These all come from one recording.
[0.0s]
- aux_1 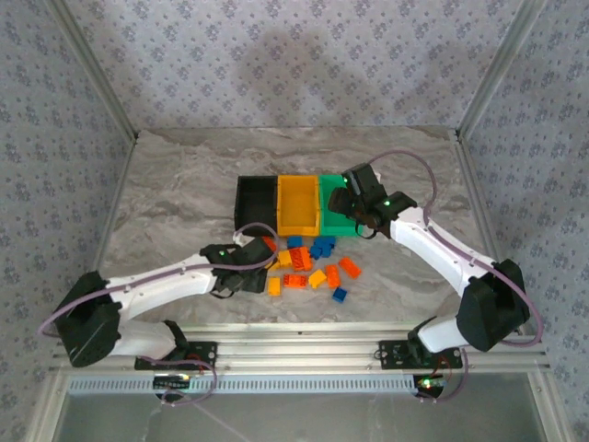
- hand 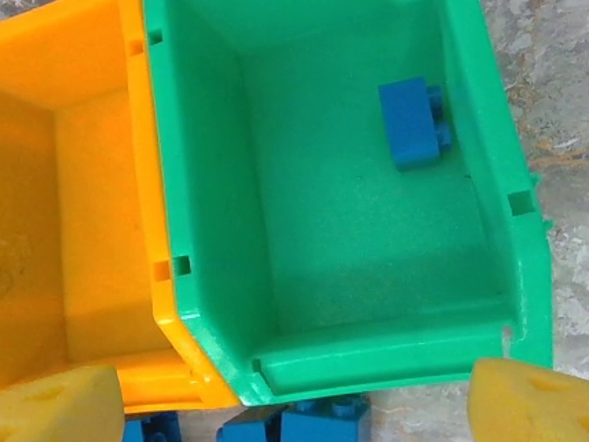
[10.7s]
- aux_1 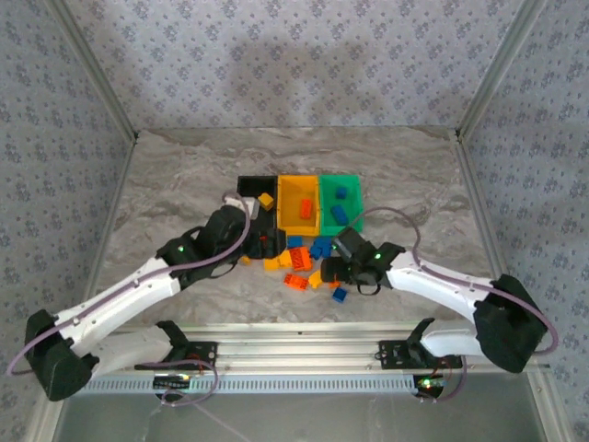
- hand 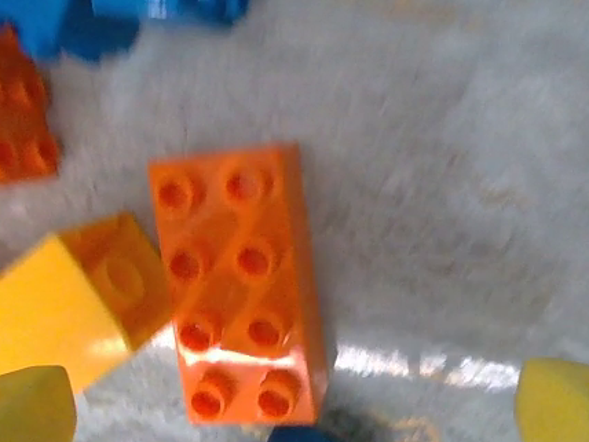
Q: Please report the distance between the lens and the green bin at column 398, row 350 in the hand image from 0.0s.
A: 19.9cm
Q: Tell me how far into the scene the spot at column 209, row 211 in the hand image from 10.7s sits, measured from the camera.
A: 11.9cm
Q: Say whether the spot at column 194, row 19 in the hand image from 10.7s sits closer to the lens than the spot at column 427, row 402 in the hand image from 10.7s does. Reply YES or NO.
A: YES
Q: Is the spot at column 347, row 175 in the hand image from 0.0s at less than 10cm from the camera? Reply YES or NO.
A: NO
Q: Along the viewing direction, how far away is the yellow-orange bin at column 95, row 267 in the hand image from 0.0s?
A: 28.9cm
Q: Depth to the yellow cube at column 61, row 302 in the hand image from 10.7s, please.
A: 11.8cm
